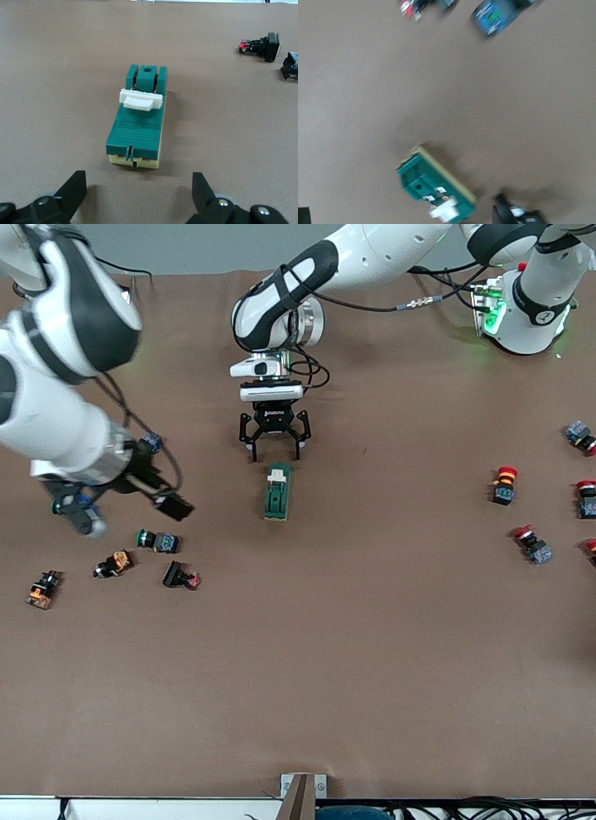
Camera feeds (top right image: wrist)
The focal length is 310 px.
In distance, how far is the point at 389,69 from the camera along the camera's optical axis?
39.6 cm

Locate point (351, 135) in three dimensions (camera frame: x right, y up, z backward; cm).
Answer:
(-13.8, -3.5, -44.0)

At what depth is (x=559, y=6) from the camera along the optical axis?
354mm

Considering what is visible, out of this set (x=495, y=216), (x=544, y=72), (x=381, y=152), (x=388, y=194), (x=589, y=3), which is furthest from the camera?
(x=388, y=194)

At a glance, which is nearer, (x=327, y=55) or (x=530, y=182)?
(x=327, y=55)

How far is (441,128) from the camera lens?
42.7 centimetres

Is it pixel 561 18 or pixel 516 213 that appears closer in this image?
pixel 561 18

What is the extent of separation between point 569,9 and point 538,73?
81mm

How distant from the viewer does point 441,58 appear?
1.268 ft

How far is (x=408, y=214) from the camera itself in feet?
1.621

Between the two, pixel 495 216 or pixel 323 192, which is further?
pixel 323 192

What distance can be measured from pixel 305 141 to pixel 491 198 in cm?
29.0

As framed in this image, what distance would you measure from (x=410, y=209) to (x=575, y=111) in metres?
0.283

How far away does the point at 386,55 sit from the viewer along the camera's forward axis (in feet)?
1.274

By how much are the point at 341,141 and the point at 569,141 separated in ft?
1.043

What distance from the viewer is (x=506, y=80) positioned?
1.292 feet

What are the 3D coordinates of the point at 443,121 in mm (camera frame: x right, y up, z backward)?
(-6, -13, -422)

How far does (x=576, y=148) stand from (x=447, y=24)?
0.780 ft

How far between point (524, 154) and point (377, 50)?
0.244m

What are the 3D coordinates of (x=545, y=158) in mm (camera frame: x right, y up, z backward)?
(134, -63, -437)

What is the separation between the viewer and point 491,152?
0.438 metres

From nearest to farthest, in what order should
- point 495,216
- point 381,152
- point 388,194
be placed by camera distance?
point 495,216 < point 381,152 < point 388,194

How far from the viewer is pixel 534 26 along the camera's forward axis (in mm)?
365
